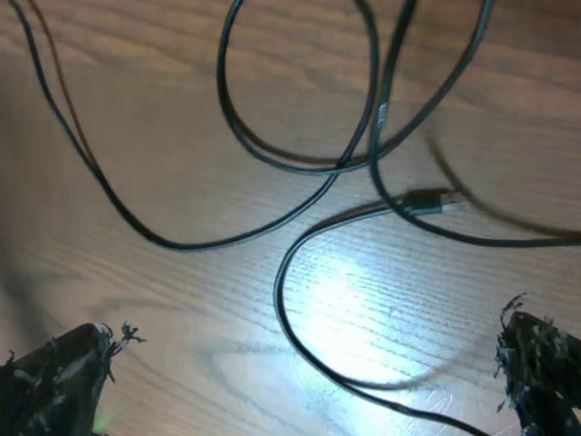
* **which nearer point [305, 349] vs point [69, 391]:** Point [69, 391]
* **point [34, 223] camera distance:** 14.0 in
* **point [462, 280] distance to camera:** 9.5 in
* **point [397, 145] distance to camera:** 9.4 in
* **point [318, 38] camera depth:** 9.5 in
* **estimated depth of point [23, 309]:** 15.1 in
